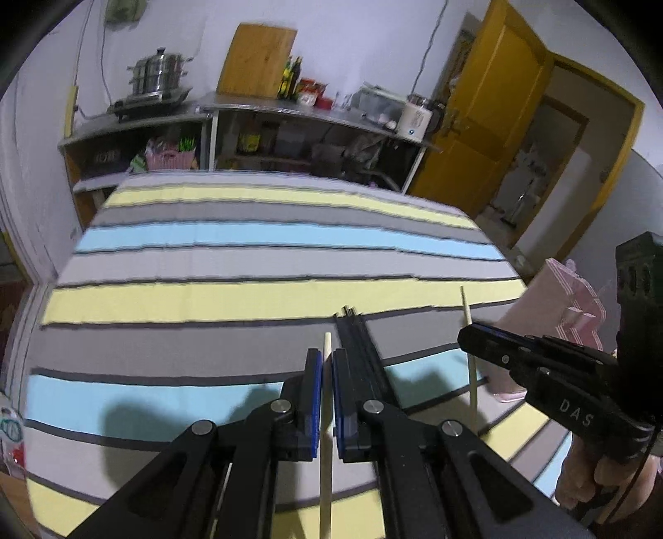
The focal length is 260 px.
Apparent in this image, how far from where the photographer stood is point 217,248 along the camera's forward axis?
10.30 inches

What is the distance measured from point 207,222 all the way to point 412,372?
0.953 feet

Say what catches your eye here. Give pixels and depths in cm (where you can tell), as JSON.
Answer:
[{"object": "striped cloth", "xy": [265, 257], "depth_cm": 27.2}, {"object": "steel pot", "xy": [160, 75]}, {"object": "wooden cutting board", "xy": [255, 60]}, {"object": "metal counter", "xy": [307, 112], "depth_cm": 87.6}, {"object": "pale wooden chopstick", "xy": [326, 448], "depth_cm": 10.1}]

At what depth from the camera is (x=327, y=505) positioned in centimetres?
8.2

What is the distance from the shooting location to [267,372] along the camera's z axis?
19.1cm

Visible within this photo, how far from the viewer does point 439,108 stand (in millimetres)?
937

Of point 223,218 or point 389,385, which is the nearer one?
point 389,385

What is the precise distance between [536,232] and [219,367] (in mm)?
3272

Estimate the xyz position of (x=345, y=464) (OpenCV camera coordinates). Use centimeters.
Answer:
(1.3, 13.0, 15.6)

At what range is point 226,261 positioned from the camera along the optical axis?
0.829 feet

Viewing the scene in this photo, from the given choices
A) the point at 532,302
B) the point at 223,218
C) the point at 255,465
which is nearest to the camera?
the point at 255,465

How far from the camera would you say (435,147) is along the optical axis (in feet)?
3.568

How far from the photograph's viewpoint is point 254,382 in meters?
0.182

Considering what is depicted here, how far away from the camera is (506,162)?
4.547ft

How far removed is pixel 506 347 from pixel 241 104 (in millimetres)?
1092

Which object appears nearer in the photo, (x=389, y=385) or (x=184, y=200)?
(x=389, y=385)

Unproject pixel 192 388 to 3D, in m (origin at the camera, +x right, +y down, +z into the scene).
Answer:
(-0.103, 0.075, 0.163)

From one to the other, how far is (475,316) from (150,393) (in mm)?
375
